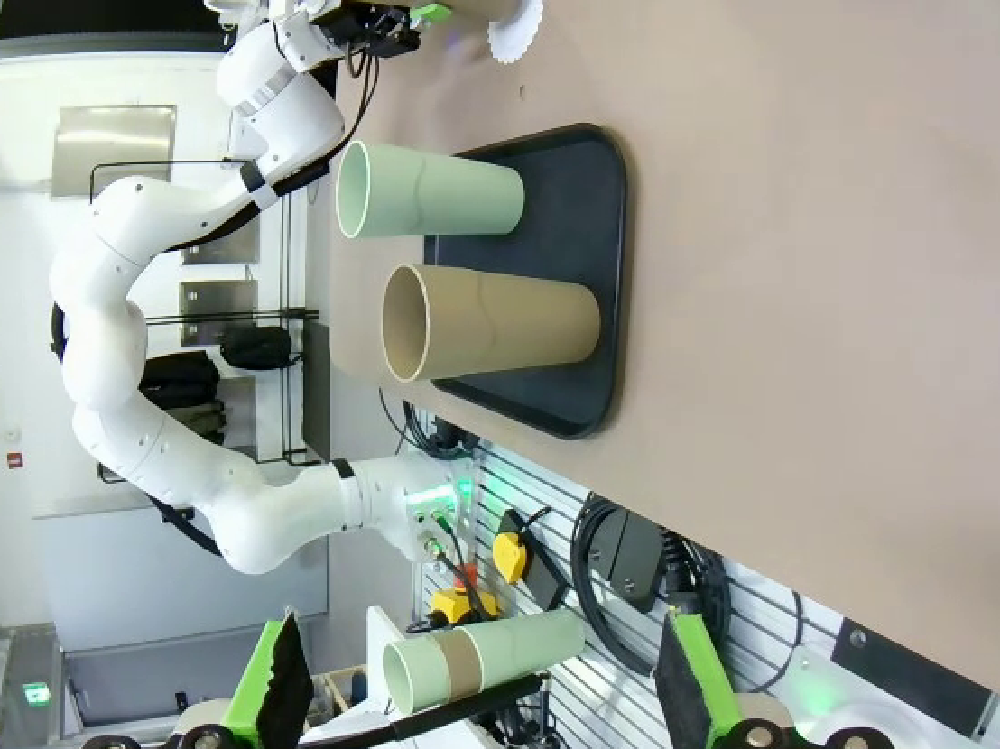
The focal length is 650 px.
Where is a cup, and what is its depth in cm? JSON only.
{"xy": [453, 320], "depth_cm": 42.9}
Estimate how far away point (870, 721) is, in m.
0.43
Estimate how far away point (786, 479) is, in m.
0.37
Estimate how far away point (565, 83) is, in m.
0.50
